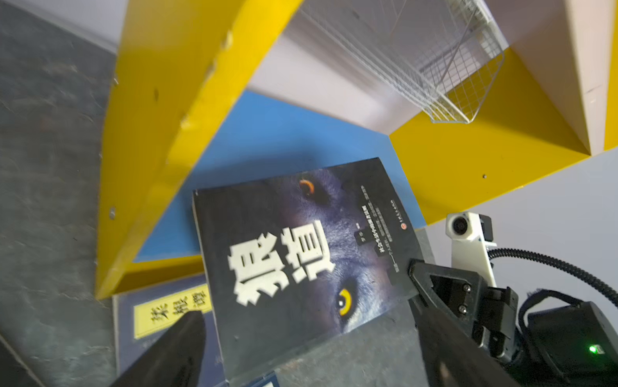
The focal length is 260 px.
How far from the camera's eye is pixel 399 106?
2.047 ft

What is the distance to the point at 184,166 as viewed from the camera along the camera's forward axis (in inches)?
4.23

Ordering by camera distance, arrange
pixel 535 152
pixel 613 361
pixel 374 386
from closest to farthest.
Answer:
pixel 613 361
pixel 535 152
pixel 374 386

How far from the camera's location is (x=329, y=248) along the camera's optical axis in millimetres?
252

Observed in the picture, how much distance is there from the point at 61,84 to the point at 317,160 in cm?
36.0

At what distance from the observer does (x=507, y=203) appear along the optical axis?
73.2 centimetres

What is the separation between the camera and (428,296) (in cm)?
26.8

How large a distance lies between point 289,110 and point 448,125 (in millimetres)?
310

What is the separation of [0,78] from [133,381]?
1.442 ft

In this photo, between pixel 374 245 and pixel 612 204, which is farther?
pixel 612 204

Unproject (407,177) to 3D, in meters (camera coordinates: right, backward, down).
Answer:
(0.207, -0.556, -0.032)

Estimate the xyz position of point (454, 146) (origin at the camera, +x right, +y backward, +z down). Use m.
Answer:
(0.270, -0.487, -0.083)

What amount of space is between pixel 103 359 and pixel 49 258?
4.39 inches

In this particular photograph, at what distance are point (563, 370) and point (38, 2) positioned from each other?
0.778 metres

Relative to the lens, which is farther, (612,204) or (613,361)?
(612,204)

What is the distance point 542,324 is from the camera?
0.922 ft

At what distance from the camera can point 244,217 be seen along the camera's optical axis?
226 mm

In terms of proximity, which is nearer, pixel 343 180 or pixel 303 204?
pixel 303 204

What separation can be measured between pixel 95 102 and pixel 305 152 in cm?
30.3

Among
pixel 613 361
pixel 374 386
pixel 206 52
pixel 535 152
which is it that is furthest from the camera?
pixel 374 386

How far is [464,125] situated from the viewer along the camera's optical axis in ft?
1.553

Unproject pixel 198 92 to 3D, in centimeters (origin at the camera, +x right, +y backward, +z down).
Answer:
(-3.3, -7.7, -2.8)

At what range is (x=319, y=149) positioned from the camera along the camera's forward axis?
40.2 cm
